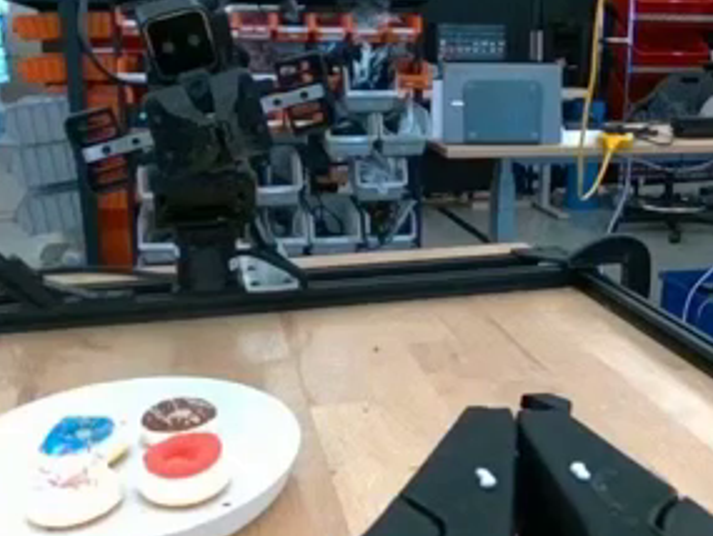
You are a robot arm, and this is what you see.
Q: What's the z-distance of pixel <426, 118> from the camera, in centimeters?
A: Looks like 236.1 cm.
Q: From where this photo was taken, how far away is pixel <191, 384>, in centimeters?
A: It's roughly 56.0 cm from the lens.
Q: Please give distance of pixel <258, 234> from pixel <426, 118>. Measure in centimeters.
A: 165.1 cm
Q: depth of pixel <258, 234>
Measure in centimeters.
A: Estimated at 78.7 cm.
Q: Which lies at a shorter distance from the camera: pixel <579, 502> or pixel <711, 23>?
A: The nearer one is pixel <579, 502>.
